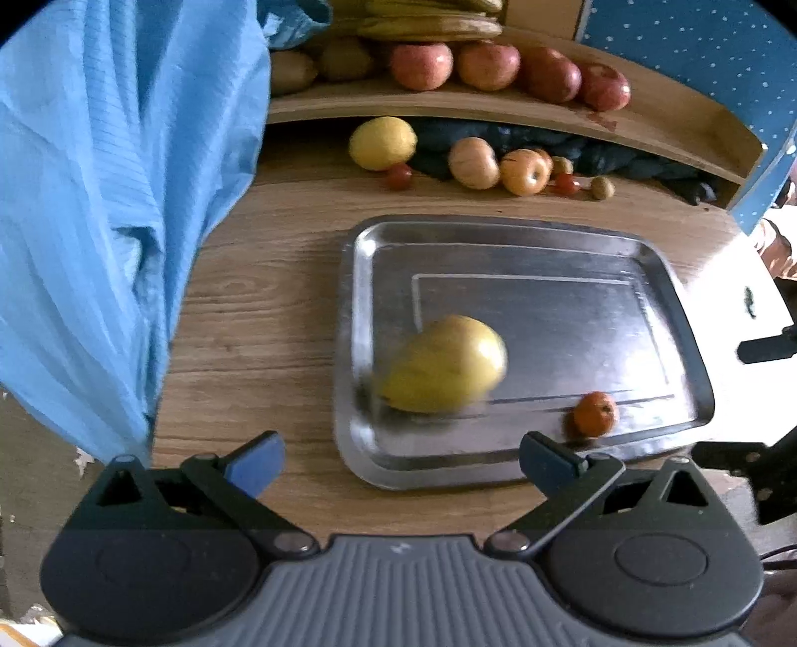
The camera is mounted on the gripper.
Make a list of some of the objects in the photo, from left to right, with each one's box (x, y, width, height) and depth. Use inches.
- wooden shelf: [268, 28, 498, 157]; 13.7 in
- metal tray: [334, 216, 380, 273]; 10.6 in
- yellow lemon: [349, 116, 68, 55]; 11.7 in
- yellow lemon: [379, 316, 128, 97]; 7.3 in
- small red tomato: [385, 163, 27, 28]; 12.3 in
- red apple: [390, 43, 63, 48]; 10.6 in
- red apple: [456, 41, 65, 51]; 11.0 in
- orange apple: [500, 149, 50, 47]; 11.8 in
- red apple: [523, 47, 58, 57]; 11.3 in
- small red tomato: [553, 173, 27, 23]; 12.8 in
- small orange fruit: [573, 392, 45, 45]; 8.1 in
- red apple: [579, 63, 52, 48]; 11.4 in

